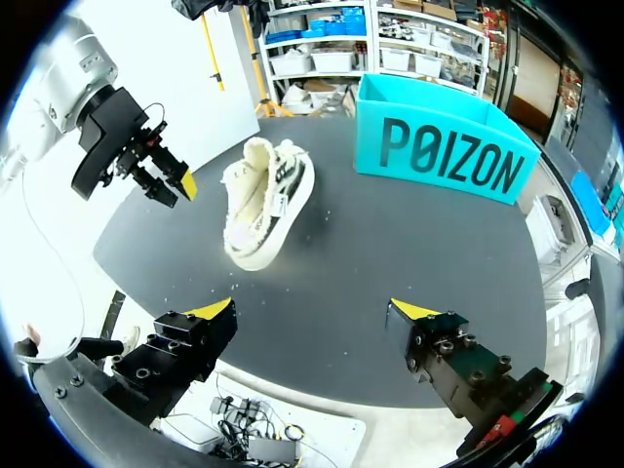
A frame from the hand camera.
Tell me how far into the scene the point at (297, 88) sits, measured from the camera. Answer: 2076 millimeters.
Which one is less deep in the scene, the point at (310, 367) or the point at (165, 136)? Answer: The point at (310, 367).
Compute the depth of the point at (294, 159) in camera coordinates. Answer: 339 millimeters.
The point at (287, 123) vs the point at (424, 303): how much deeper into the scene is the first? Answer: 358 millimeters.
Less than 5000 millimeters from the camera: is that where the point at (313, 97) is? Answer: Yep.
Distance of the point at (287, 123) relative to the point at (165, 136)? Answer: 375 millimeters.
